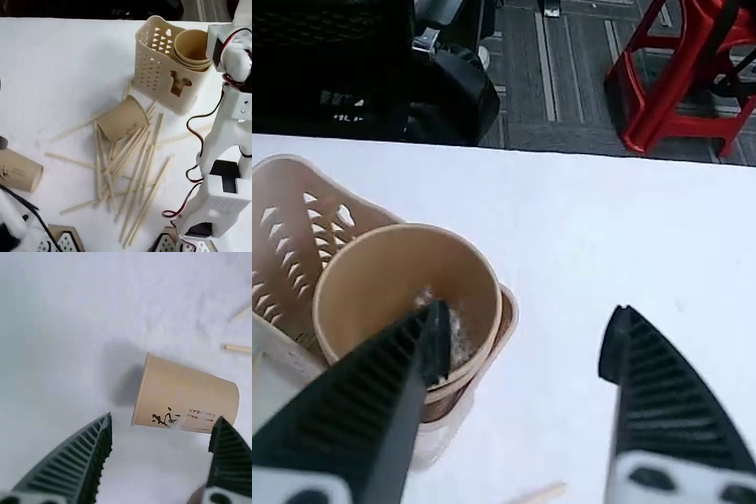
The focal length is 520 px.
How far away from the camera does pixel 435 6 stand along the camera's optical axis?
0.66 meters

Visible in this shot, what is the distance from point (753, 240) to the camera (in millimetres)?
464

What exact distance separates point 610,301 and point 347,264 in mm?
249

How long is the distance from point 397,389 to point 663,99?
3.920 ft

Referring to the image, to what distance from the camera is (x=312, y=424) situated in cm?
9.1

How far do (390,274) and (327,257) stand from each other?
0.318ft

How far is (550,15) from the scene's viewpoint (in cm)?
156.5

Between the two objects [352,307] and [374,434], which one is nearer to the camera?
[374,434]

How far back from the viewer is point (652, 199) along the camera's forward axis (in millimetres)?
469

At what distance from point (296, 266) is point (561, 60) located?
1.33 metres

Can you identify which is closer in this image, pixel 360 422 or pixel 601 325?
pixel 360 422

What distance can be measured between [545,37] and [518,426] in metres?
1.39

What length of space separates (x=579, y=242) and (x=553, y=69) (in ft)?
3.77

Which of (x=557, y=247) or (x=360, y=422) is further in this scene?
(x=557, y=247)

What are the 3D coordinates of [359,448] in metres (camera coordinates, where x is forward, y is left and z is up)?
(0.088, 0.024, -0.033)

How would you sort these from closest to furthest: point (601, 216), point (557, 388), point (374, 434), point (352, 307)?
point (374, 434)
point (352, 307)
point (557, 388)
point (601, 216)

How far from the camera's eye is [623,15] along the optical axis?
1.61m

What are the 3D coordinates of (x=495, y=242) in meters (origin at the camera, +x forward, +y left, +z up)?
(0.428, 0.007, 0.008)

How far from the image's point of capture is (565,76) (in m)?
1.46

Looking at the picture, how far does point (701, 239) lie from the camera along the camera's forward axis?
1.497 ft

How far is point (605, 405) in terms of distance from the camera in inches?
14.92

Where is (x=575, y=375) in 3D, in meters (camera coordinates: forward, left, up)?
(0.386, -0.051, -0.090)

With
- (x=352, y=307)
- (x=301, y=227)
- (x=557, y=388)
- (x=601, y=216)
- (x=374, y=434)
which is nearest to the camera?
(x=374, y=434)
